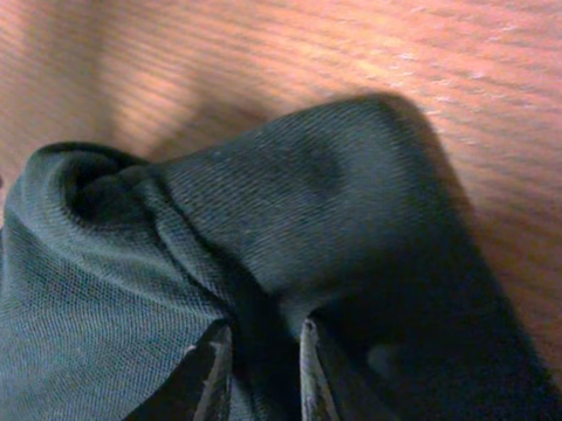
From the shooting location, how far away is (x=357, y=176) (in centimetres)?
9.7

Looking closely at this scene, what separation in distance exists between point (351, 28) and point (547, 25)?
4.4 centimetres

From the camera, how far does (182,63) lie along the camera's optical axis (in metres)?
0.13

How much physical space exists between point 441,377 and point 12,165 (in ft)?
0.66

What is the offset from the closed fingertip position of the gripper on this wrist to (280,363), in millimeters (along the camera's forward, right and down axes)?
(8, 3, 7)

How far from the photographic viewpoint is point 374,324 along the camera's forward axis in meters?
0.10

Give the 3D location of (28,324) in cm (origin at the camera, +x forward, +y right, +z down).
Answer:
(12.0, -8.2, 3.7)

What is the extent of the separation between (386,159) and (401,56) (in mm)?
28

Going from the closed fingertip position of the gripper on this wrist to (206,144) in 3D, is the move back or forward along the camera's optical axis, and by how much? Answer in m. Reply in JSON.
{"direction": "forward", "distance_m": 0.031}

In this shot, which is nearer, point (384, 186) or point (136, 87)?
point (384, 186)

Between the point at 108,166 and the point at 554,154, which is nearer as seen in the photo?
the point at 554,154

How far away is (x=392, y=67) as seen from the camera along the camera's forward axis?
0.10m

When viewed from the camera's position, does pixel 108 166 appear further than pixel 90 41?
No

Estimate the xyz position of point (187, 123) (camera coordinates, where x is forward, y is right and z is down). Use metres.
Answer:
(0.129, -0.032, -0.030)

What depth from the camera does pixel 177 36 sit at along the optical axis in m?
0.13

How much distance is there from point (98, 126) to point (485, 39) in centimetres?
13.5

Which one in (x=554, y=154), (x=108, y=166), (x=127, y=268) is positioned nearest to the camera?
(x=554, y=154)

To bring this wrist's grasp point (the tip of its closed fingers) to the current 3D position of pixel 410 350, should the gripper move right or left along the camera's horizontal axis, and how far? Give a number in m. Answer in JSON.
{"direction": "right", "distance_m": 0.034}

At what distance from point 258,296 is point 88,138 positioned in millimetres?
103

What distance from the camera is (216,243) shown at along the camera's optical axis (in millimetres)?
105

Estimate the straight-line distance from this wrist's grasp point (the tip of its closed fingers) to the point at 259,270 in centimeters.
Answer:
2.0

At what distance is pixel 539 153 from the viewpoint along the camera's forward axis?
0.09 meters

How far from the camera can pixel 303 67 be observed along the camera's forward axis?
0.360 feet

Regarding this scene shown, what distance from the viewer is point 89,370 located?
0.12 m

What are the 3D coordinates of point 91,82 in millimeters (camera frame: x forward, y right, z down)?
(151, -77, -52)

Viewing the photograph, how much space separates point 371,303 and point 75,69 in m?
0.15

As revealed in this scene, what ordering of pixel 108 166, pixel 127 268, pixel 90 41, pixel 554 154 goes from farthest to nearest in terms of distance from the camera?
pixel 90 41 > pixel 108 166 > pixel 127 268 > pixel 554 154
